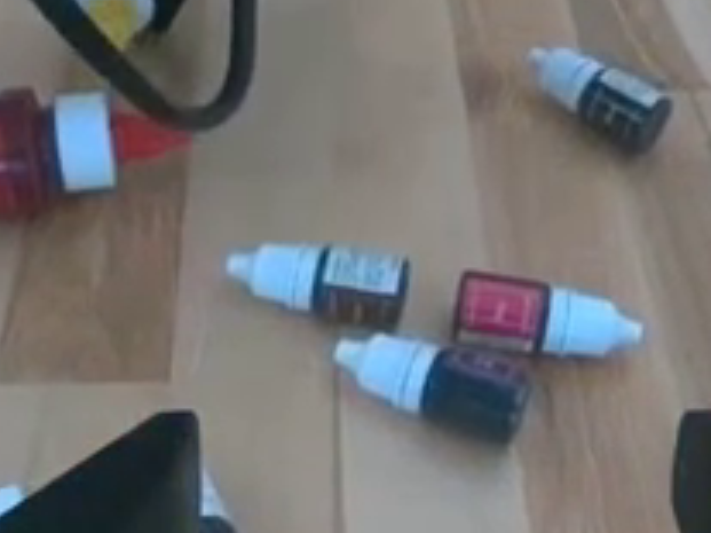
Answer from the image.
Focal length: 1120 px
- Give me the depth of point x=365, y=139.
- Depth: 352 mm.
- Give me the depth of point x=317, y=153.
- Depth: 348 mm.
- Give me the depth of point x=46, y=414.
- Depth: 280 mm.
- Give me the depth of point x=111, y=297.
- Depth: 306 mm.
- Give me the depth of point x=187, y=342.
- Depth: 297 mm.
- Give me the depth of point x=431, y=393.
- Depth: 272 mm.
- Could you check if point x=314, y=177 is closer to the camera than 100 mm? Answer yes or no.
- No.
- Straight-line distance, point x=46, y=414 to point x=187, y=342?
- Around 41 mm.
